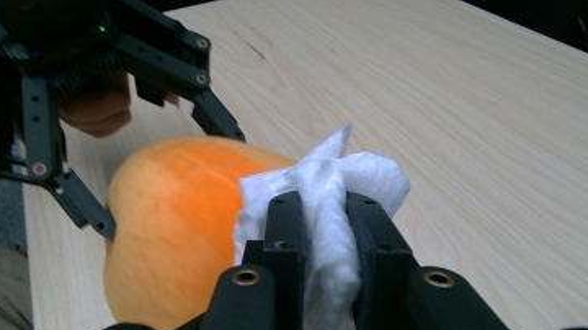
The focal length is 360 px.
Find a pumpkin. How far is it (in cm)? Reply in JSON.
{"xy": [173, 196], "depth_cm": 13.0}
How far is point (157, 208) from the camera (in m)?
0.139
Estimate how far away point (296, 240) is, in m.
0.073
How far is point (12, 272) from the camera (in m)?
0.351
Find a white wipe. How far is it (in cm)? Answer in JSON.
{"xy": [363, 173], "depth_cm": 11.6}
